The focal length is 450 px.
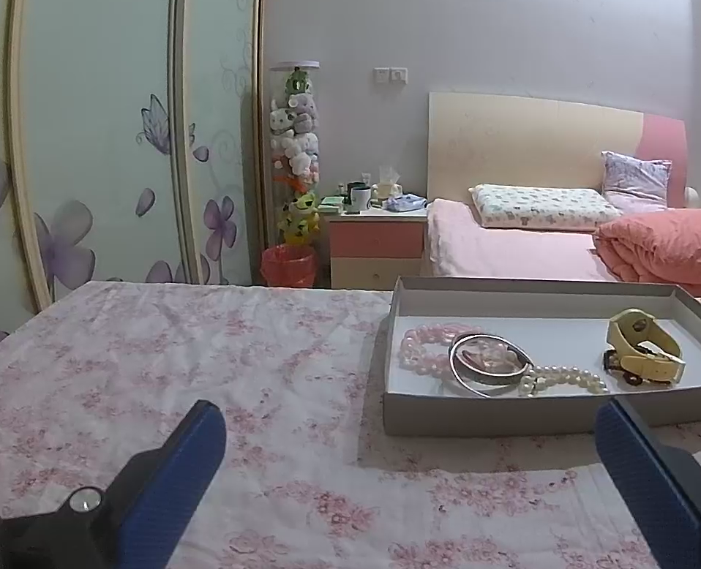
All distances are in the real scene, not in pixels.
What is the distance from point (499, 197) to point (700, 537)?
2.00 m

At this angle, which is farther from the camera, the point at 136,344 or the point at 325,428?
the point at 136,344

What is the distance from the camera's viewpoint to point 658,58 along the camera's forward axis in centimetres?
181.7

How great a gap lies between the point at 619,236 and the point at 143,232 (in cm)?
156.9

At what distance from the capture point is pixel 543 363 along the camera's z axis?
0.35 metres

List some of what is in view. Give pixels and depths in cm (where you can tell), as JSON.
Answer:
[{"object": "shallow grey box", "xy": [568, 415], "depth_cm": 25.9}, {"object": "pink bed", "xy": [560, 249], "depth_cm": 154.4}, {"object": "pink bead bracelet", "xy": [424, 344]}, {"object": "white pearl string", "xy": [557, 375]}, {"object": "silver bangle", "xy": [486, 363]}, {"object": "cream watch", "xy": [647, 355]}]

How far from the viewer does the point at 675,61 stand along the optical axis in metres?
1.80

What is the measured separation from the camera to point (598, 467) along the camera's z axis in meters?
0.23

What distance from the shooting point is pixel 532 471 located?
0.24 meters

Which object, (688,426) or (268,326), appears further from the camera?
(268,326)

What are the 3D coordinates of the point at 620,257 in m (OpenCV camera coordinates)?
(0.910, -0.091, 1.330)

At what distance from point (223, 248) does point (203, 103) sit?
0.63 m

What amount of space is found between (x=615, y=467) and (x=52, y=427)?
1.183 ft

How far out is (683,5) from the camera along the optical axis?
166.1cm

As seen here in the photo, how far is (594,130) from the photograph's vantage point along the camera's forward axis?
6.458 ft

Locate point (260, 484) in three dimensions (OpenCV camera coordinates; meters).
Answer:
(-0.056, 0.118, 0.246)

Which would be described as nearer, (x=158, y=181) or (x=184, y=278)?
(x=158, y=181)

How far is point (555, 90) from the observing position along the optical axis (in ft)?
6.53
